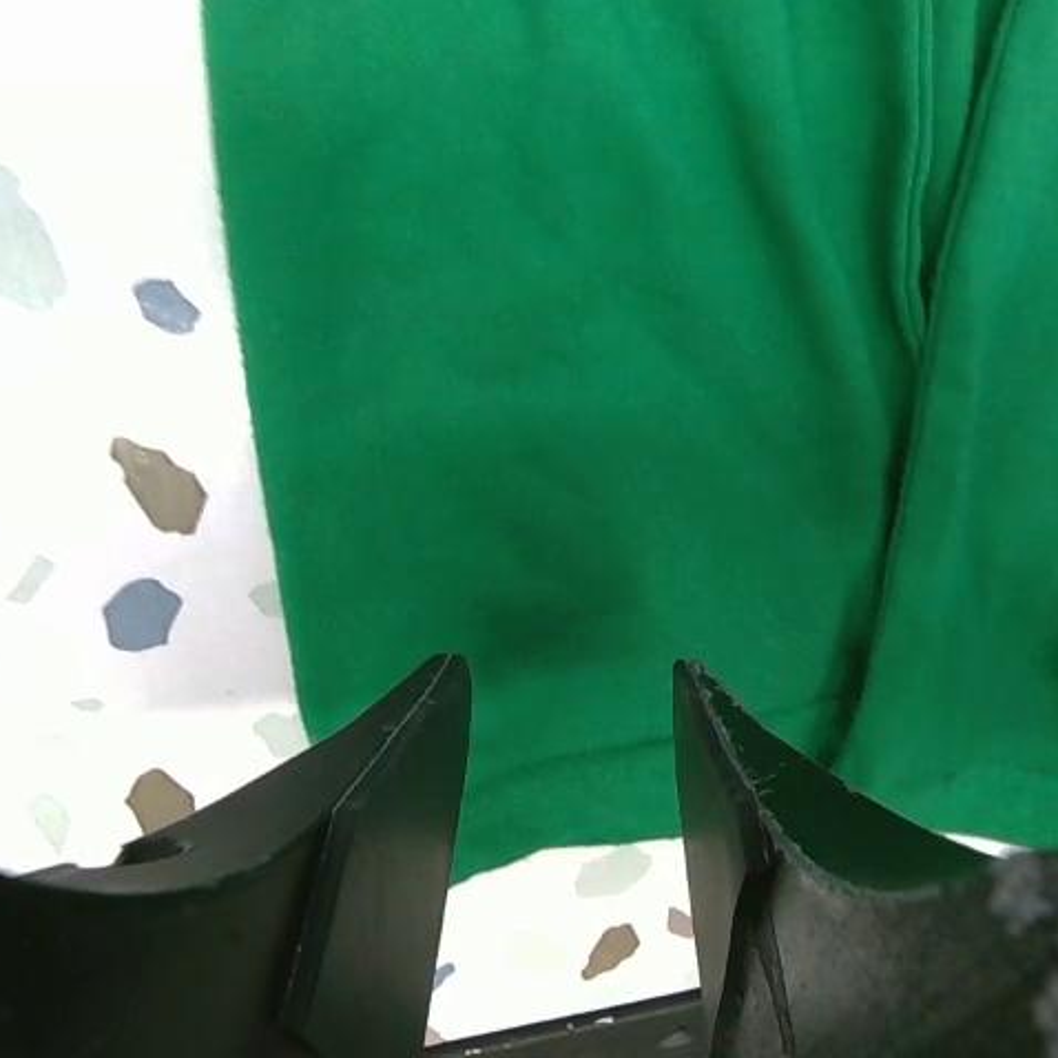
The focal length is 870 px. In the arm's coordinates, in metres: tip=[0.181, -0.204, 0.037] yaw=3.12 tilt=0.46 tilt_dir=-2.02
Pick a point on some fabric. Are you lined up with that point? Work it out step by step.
Fabric: at (722, 333)
Spot straight below the gripper: (547, 606)
Error right in the picture ~ 0.033 m
Error up in the picture ~ 0.053 m
Picture right, in the arm's axes = (cos(yaw), sin(yaw)) = (cos(3.12), sin(3.12)) = (-1.000, 0.022)
Picture up, in the arm's axes = (-sin(yaw), cos(yaw)) = (-0.022, -1.000)
Move = error right * picture right + error up * picture up = 0.033 * (-1.000, 0.022) + 0.053 * (-0.022, -1.000) = (-0.034, -0.052) m
Target = tip + move = (0.181, -0.204) + (-0.034, -0.052) = (0.147, -0.256) m
Distance to move = sqrt((-0.034)**2 + (-0.052)**2) = 0.062 m
Lined up (within 0.02 m)? 0.062 >= 0.02, so no
